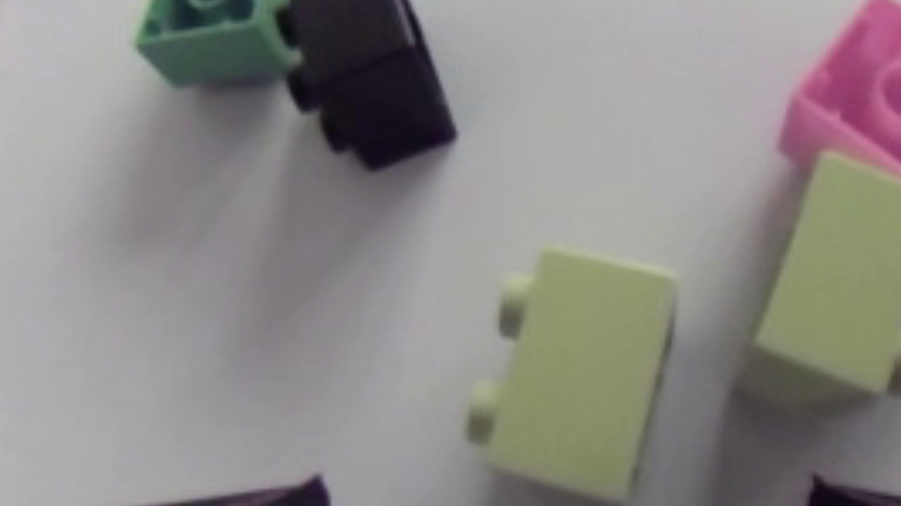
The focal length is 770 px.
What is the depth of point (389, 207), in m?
0.144
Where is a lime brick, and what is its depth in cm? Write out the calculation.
Pixel: (582, 362)
Endpoints: (542, 482), (600, 256)
Apparent span = sqrt((600 - 542)^2 + (482 - 256)^2) = 233 px
True span: about 3.1 cm
Depth = focal length * true span / apparent span = 770 * 3.1 / 233 = 10.2 cm
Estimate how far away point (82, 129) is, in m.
0.161
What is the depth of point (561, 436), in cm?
9.7
